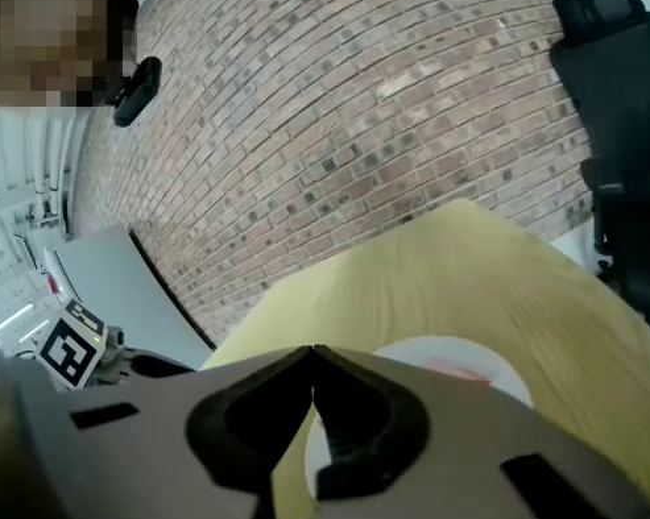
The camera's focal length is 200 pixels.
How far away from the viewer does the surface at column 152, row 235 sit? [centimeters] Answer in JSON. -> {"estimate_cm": 101.3}
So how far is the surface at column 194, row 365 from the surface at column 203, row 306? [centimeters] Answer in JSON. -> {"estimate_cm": 45.3}
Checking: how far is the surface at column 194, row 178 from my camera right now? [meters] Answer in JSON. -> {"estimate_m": 0.767}
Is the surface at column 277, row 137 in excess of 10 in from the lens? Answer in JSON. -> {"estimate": true}
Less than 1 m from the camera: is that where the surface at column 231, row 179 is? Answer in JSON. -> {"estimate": true}
